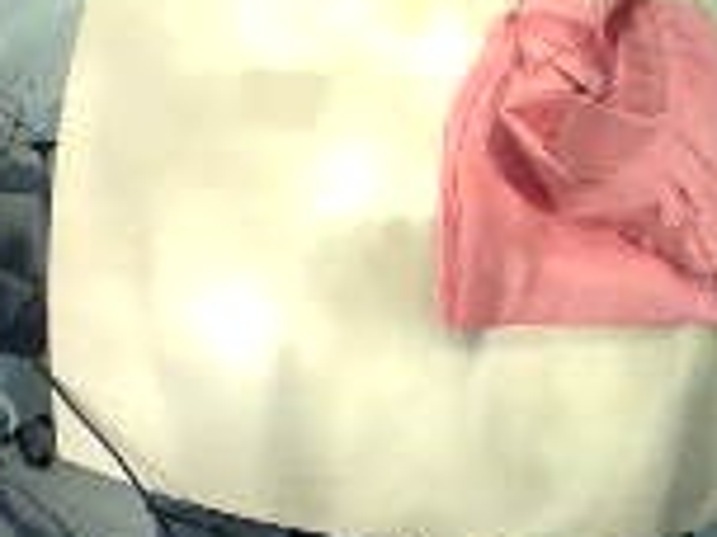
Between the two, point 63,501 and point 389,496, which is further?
point 63,501

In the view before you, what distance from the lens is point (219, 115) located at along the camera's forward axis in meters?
0.254

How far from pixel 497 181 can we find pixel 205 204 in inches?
8.15

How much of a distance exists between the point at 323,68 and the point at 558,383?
0.297 metres

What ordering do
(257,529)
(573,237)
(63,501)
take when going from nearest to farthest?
1. (573,237)
2. (257,529)
3. (63,501)

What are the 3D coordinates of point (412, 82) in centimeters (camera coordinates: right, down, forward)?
(4.6, -13.8, 25.8)

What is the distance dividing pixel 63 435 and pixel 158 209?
25.6 cm

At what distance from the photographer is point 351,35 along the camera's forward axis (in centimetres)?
25.7

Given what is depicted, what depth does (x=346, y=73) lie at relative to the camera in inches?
10.12

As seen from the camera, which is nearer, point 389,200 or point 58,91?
point 389,200

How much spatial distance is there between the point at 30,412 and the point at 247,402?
0.677 m

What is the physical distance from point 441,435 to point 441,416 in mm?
16

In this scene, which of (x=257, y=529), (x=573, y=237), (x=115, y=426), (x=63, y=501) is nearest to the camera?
(x=573, y=237)

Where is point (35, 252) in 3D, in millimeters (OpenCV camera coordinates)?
(-1181, -112, 964)

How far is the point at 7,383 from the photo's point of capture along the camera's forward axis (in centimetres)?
45.7

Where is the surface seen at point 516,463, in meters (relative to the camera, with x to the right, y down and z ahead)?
(0.137, 0.150, 0.258)

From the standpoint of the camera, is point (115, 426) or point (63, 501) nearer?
point (115, 426)

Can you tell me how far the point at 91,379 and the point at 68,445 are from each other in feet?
0.300

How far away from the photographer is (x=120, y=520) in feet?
3.006

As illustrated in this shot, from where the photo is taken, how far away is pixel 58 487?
908 millimetres

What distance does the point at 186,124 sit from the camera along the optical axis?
253 mm

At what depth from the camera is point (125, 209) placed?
0.824 ft

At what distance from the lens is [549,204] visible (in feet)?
0.743
